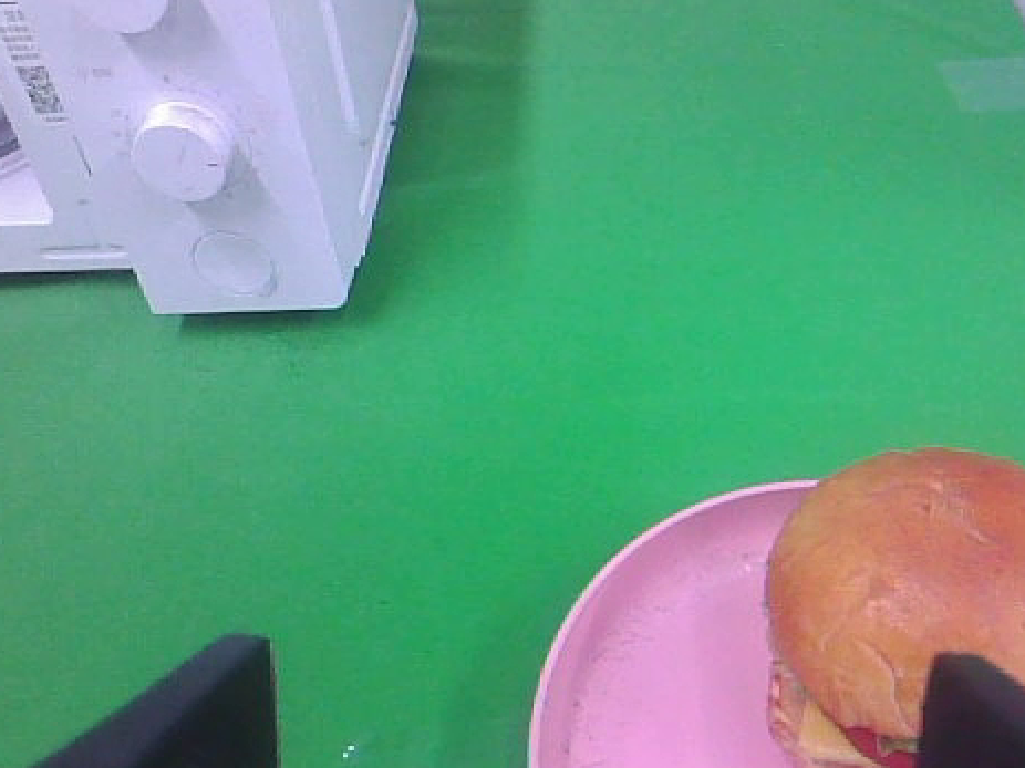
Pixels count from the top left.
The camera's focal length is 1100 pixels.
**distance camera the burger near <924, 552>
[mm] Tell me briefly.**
Somewhere near 310 millimetres.

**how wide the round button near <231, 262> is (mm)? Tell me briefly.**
Probably around 34 millimetres.

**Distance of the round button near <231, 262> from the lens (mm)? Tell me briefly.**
It's about 490 millimetres away.

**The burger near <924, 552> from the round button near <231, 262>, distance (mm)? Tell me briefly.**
330 millimetres

